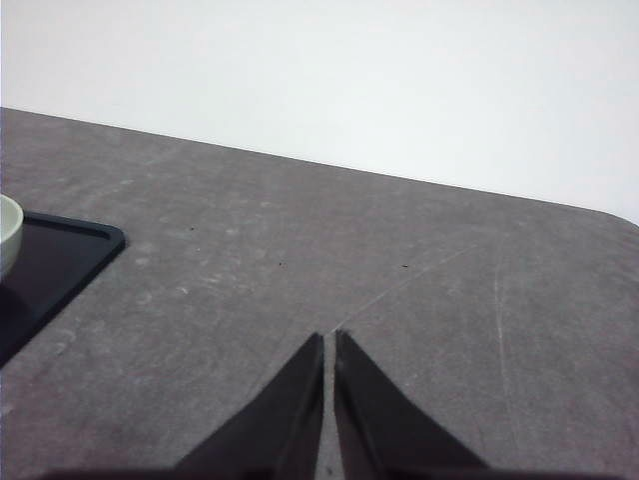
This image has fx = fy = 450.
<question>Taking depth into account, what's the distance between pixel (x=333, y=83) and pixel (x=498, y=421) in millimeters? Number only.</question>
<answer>522</answer>
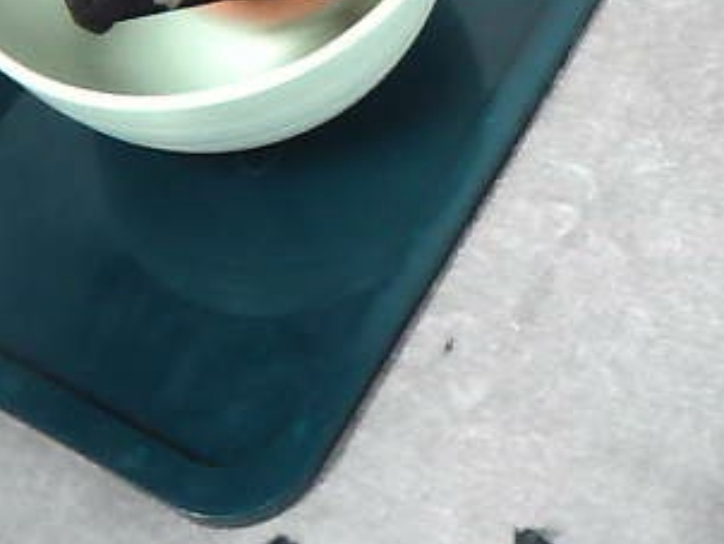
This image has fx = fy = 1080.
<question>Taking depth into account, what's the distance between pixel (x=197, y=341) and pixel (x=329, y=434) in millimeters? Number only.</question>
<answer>46</answer>
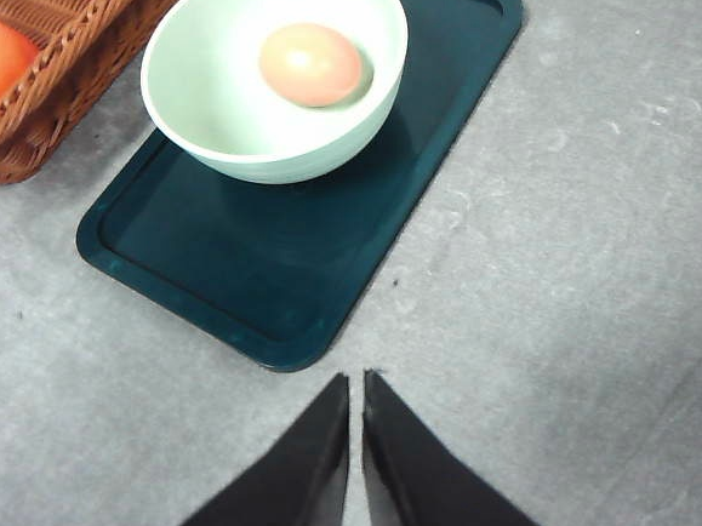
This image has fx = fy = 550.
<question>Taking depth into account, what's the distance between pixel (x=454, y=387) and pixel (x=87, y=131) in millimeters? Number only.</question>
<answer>274</answer>
